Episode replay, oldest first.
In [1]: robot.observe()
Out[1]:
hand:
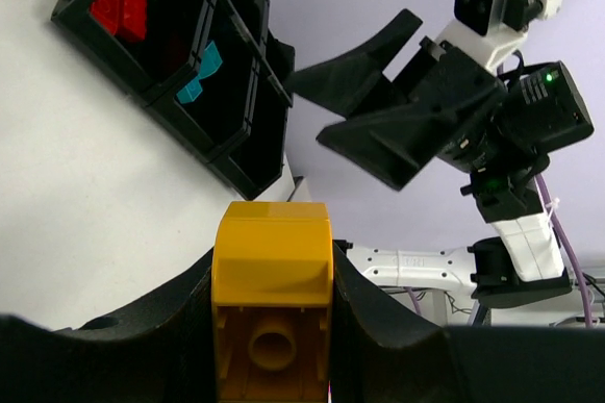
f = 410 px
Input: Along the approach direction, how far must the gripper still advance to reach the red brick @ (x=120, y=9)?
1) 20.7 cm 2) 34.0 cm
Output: 2)
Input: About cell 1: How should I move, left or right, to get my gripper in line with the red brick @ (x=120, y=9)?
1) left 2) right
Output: 1)
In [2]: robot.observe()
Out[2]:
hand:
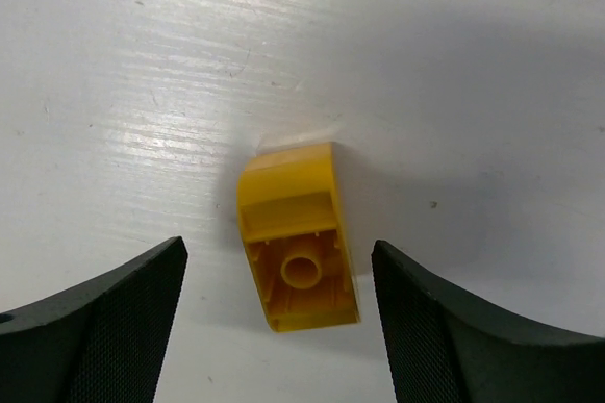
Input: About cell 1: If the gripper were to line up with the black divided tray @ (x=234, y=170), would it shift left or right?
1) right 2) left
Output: 2)
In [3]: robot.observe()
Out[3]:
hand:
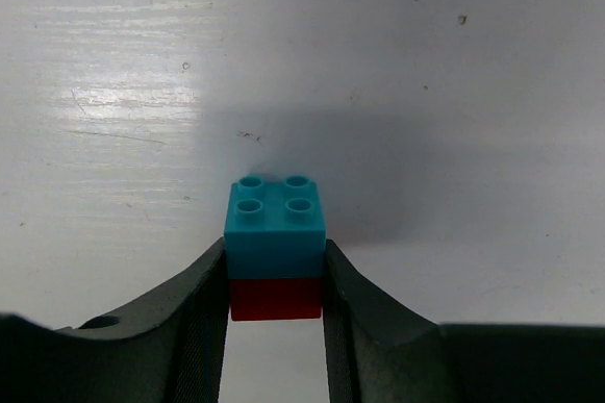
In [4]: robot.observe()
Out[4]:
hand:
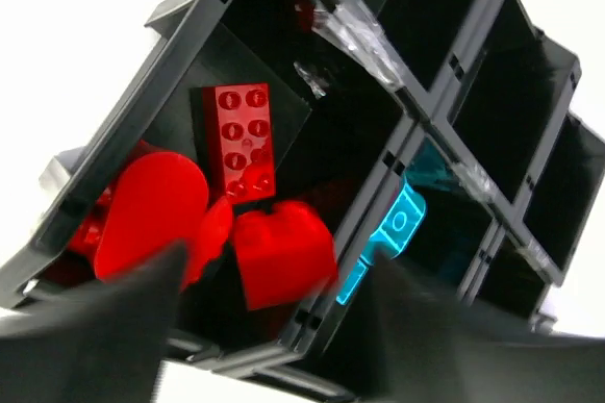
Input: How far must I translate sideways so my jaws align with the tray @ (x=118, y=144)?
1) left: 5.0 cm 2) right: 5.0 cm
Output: 1)
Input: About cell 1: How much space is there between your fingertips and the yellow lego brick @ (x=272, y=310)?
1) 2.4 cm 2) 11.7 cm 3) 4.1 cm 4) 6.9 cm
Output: 3)
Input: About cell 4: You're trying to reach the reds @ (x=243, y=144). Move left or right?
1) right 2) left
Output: 2)
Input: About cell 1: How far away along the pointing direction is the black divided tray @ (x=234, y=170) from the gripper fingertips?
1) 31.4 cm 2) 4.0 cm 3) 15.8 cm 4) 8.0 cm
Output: 1)
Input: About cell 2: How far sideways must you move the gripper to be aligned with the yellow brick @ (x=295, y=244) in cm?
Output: right: 0.7 cm
